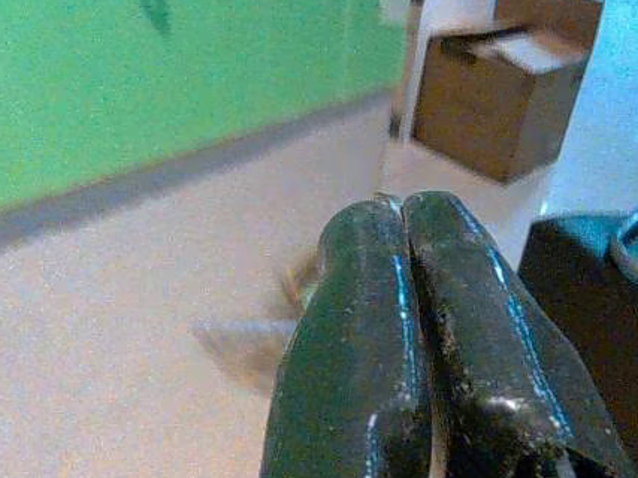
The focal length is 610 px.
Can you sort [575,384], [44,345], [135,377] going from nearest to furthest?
[575,384] → [44,345] → [135,377]

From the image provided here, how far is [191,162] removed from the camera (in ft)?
1.344

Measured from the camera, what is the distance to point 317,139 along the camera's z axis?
1.590 ft

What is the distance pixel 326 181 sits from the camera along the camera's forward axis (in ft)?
1.700

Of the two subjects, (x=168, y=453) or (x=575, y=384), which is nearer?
(x=575, y=384)

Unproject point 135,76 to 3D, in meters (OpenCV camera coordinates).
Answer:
(-0.105, -0.094, 0.349)

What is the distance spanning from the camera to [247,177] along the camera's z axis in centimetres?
45.3

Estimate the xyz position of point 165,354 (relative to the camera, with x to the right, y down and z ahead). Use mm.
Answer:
(-119, 89, 489)

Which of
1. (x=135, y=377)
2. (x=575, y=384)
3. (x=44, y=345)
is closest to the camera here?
(x=575, y=384)

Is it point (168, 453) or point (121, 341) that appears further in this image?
point (168, 453)

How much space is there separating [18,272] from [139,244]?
7.6 cm

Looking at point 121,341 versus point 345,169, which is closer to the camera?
point 121,341

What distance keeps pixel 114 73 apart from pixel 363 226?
30.0 centimetres

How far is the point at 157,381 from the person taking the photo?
497mm

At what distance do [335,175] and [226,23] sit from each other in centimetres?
18.5

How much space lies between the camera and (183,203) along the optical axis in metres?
0.423

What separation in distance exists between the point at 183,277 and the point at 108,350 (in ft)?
0.232

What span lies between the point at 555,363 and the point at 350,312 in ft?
0.071

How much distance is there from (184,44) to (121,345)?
22.1 cm

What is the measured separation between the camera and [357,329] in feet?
0.208

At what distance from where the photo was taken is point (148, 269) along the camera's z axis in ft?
1.417

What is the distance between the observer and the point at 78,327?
41.6 centimetres

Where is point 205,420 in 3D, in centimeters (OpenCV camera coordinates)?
(-10.1, 16.3, 57.0)
